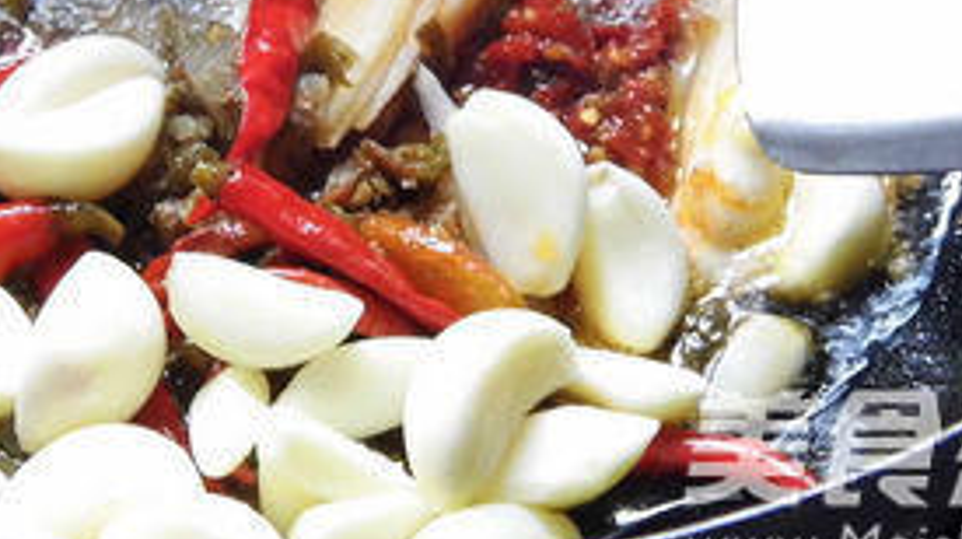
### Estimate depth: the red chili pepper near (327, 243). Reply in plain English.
Relative to the camera, the red chili pepper near (327, 243) sits at a depth of 16.0 inches.

